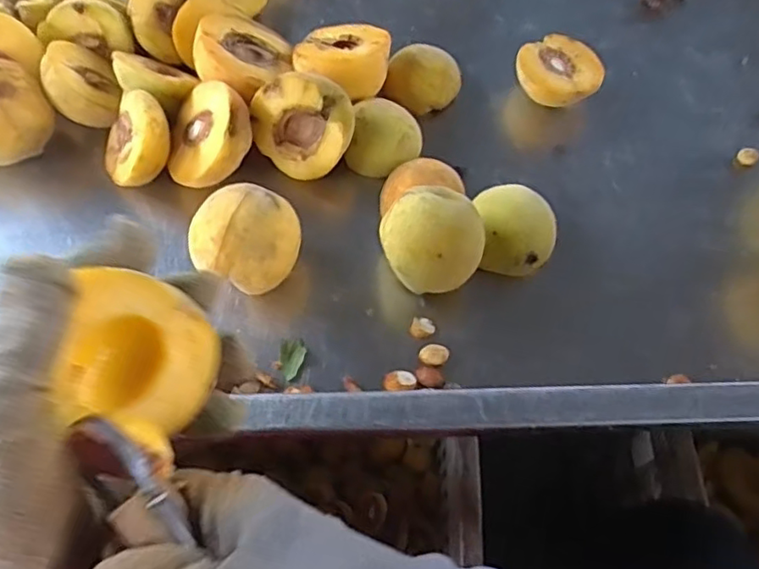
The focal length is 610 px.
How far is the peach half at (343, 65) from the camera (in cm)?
46.1
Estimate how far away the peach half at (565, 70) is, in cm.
49.2
